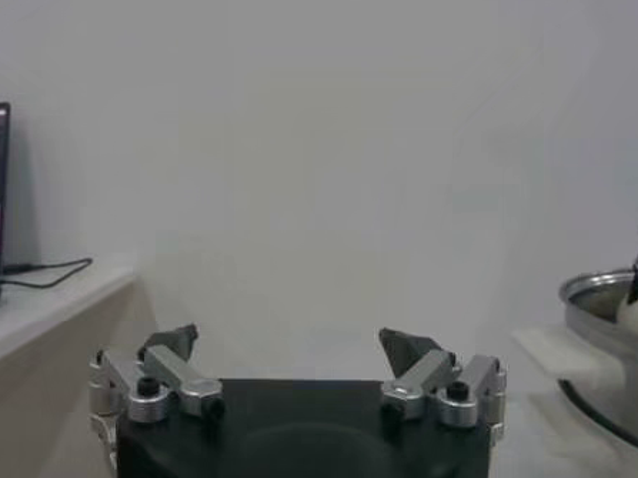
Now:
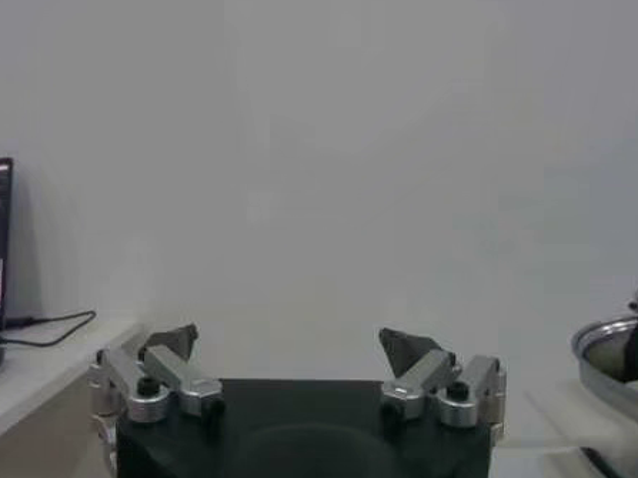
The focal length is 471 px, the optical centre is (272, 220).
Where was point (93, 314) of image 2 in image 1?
[89, 261]
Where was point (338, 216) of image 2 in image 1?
[336, 170]
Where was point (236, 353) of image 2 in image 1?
[230, 304]
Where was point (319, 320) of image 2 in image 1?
[313, 273]
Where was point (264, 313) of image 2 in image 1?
[259, 265]
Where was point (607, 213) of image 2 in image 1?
[604, 175]
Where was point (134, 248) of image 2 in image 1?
[132, 198]
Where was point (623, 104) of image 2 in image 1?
[627, 66]
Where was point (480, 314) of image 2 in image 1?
[472, 272]
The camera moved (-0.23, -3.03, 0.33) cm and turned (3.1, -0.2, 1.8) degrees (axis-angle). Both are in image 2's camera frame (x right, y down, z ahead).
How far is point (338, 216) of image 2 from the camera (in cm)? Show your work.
Same point in image 1: (336, 170)
Lens distortion: small
With the camera's turn undone = (336, 170) rotated by (-3.1, 0.2, -1.8) degrees = (336, 194)
Disparity in y = 194 - 216 = -22 px
Pixels from centre = 194 - 220 = -26 px
Depth = (focal length · move down - pixels from centre · move ahead) / disparity = (471 · (-3.03) - (-26) · 0.33) / (-22) = (-1427.13 - (-8.58)) / (-22) = -1418.55 / (-22) = 64.5 cm
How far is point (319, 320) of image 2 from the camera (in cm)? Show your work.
Same point in image 1: (313, 273)
Lens distortion: small
With the camera's turn undone = (313, 273) rotated by (-3.1, 0.2, -1.8) degrees = (317, 298)
Disparity in y = 298 - 320 = -22 px
Pixels from centre = 298 - 220 = 78 px
Depth = (focal length · move down - pixels from centre · move ahead) / disparity = (471 · (-3.03) - 78 · 0.33) / (-22) = (-1427.13 - 25.74) / (-22) = -1452.87 / (-22) = 66.0 cm
